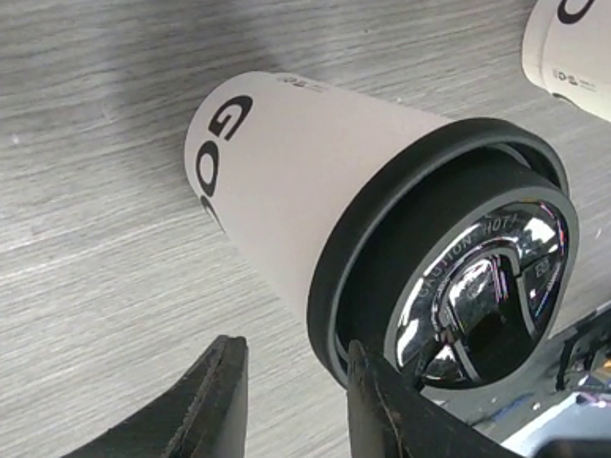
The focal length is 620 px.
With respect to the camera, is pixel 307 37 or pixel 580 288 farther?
pixel 580 288

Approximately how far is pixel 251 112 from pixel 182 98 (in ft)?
0.114

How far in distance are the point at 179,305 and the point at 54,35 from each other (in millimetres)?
122

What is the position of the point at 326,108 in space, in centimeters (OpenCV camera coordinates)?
(0.6, -3.7, 19.4)

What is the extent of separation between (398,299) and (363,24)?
15.6 centimetres

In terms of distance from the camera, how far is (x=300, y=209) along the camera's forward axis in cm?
16.8

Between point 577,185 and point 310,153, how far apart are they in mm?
321

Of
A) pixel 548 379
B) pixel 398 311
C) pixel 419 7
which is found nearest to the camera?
pixel 398 311

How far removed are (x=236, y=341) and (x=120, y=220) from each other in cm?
11.5

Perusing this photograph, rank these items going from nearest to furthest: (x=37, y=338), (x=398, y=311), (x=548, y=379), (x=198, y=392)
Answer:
(x=198, y=392)
(x=398, y=311)
(x=37, y=338)
(x=548, y=379)

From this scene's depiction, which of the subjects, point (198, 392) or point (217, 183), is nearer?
point (198, 392)

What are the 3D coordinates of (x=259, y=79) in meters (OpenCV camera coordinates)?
(-0.017, -0.054, 0.229)

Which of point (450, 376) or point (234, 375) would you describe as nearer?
point (234, 375)

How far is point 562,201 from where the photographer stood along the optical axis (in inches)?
6.50

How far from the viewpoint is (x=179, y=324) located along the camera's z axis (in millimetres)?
275

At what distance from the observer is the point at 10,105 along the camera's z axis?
0.646ft

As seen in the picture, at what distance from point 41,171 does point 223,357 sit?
0.121 metres

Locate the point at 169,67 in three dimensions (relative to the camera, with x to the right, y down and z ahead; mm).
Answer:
(-48, -57, 223)

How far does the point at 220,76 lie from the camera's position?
23.7 cm

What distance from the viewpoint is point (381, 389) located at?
0.104 m

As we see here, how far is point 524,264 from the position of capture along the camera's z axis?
6.83 inches

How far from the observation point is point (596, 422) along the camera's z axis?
28.24 inches

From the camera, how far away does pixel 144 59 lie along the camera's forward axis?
216 mm
